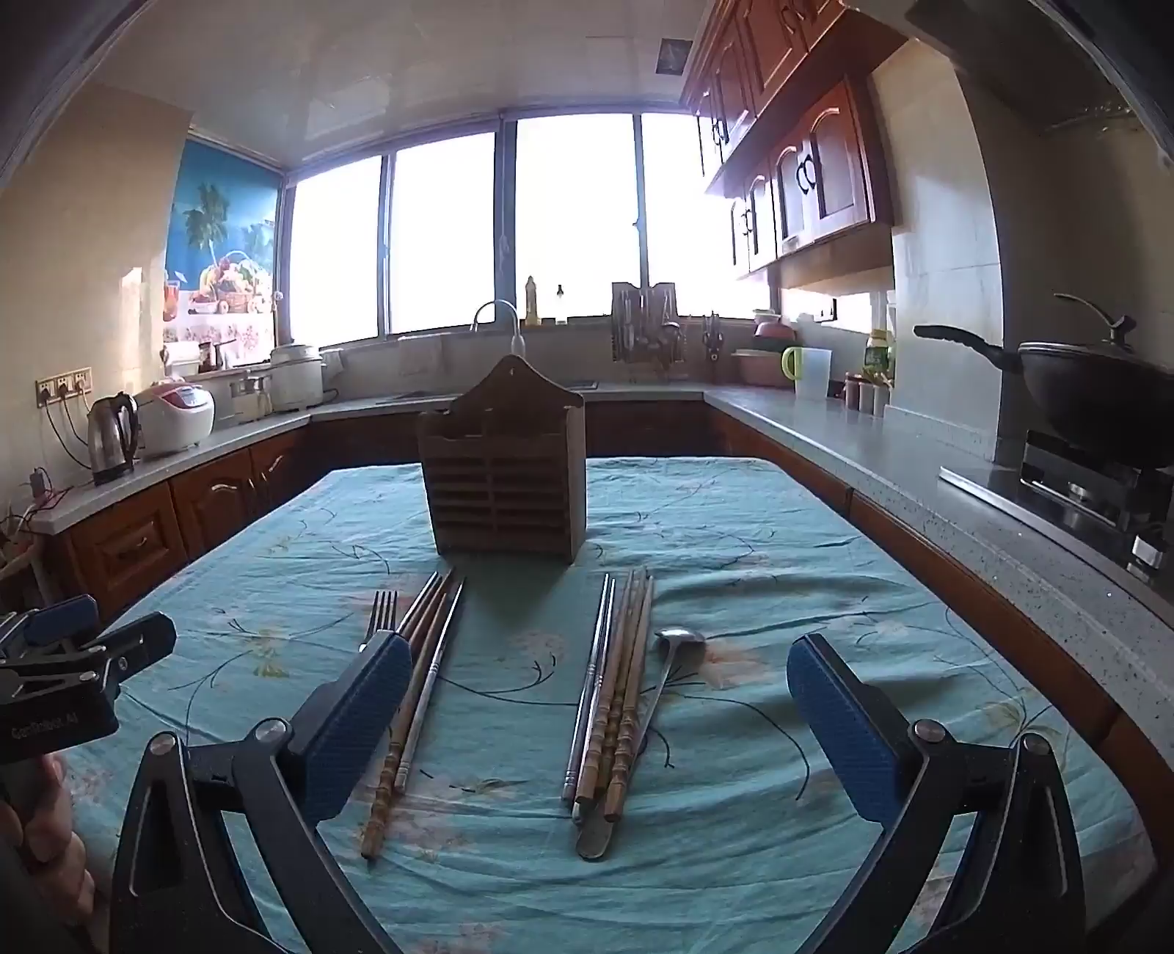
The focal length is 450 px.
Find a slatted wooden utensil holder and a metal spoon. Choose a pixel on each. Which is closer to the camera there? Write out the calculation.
Slatted wooden utensil holder: at (503, 459), depth: about 38.7 cm
Metal spoon: at (593, 842), depth: about 15.0 cm
Depths: 15.0 < 38.7
Closer to the camera: metal spoon
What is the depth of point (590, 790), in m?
0.17
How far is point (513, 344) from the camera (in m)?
1.74
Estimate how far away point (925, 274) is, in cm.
63.1
